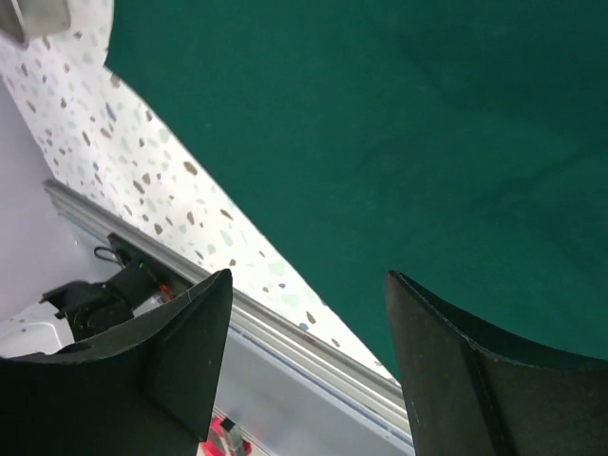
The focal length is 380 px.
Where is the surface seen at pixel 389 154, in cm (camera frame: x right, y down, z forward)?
(4.9, -5.0, 23.6)

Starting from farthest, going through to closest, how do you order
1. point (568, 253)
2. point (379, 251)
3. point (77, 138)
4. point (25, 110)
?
point (25, 110) → point (77, 138) → point (379, 251) → point (568, 253)

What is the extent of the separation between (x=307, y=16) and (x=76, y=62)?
1.010ft

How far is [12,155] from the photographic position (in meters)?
0.627

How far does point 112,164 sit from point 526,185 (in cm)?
47.5

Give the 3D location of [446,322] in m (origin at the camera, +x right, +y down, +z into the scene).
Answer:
(0.033, 0.022, 0.093)

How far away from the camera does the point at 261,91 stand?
267 millimetres

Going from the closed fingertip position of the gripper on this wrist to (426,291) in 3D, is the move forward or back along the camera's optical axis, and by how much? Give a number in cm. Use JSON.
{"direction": "back", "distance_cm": 2.9}

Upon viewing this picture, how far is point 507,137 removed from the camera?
0.190 metres

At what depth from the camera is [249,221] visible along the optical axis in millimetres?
374

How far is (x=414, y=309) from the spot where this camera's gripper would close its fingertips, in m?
0.050

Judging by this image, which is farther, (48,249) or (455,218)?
(48,249)

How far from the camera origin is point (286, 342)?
1.575ft

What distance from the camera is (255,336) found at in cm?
52.6

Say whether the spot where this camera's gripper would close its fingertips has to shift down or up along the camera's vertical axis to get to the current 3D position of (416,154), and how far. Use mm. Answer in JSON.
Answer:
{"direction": "up", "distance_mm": 66}

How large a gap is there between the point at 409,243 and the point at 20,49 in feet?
1.686

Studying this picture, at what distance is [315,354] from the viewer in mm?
454

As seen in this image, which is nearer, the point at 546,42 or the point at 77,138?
the point at 546,42

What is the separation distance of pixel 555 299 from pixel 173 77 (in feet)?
1.076

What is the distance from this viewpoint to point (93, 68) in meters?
0.380

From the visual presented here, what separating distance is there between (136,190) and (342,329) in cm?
31.9

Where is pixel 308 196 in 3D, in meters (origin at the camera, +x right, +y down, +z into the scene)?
(-0.003, -0.030, 0.300)

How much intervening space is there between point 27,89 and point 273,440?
752 mm

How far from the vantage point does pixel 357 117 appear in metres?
0.234

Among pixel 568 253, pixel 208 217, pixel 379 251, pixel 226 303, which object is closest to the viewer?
pixel 226 303

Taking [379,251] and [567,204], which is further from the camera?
[379,251]

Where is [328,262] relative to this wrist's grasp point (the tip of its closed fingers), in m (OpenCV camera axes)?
(0.016, 0.008, 0.184)
